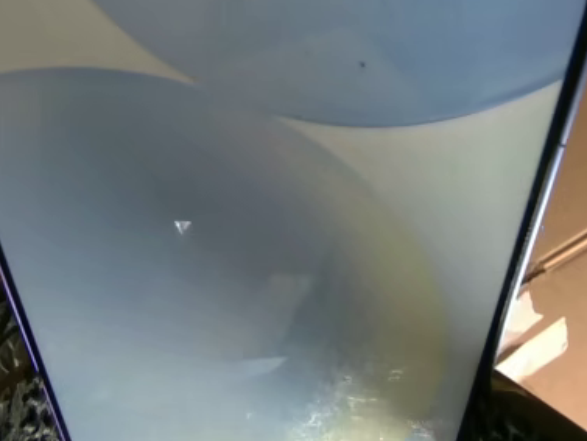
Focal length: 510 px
- Work out how far pixel (226, 189) is from pixel (407, 234). [cm] Tell me briefly.
- It comes to 2.5 centimetres.
- What is the distance between the camera and pixel (343, 226) (cm)? Tell me briefly.
- Pixel (343, 226) sits about 7.0 centimetres away.
- How far does the camera sit from pixel (263, 130) (cm)? Tell me briefly.
- Estimated at 6.3 centimetres.
